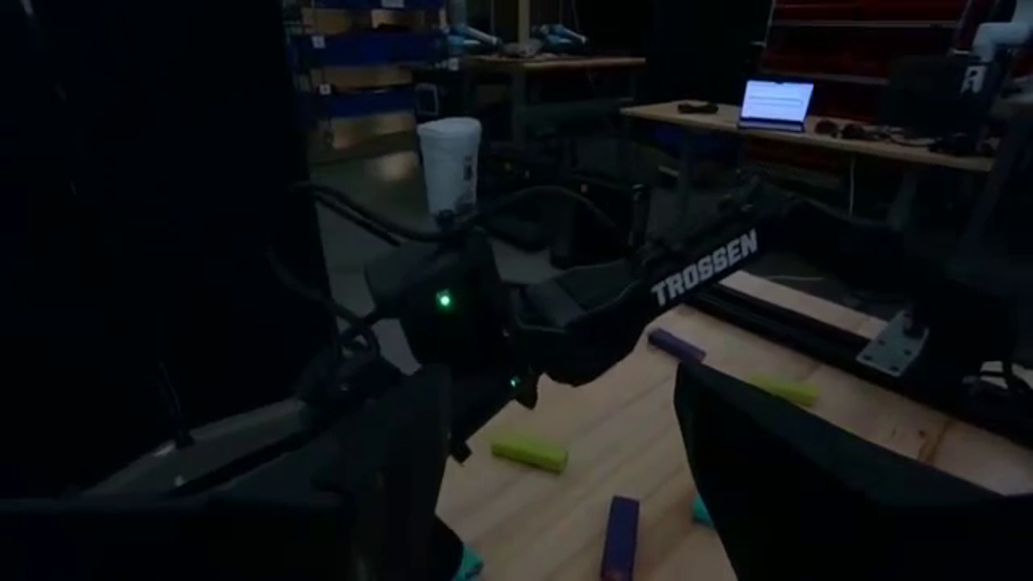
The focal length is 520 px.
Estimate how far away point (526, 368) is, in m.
0.351
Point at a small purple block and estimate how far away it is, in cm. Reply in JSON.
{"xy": [622, 526], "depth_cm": 44.3}
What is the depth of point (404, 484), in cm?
7.5
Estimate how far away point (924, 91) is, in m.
2.399
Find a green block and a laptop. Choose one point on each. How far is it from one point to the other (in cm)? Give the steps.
Green block: pixel (514, 446), depth ≈ 53.2 cm
Laptop: pixel (777, 102), depth ≈ 259.6 cm
Offset across the image ≈ 170.9 cm
Depth offset = 259.6 − 53.2 = 206.4 cm
Straight-line distance = √(offset across the image² + depth offset²) = √(170.9² + 206.4²) = 268.0 cm
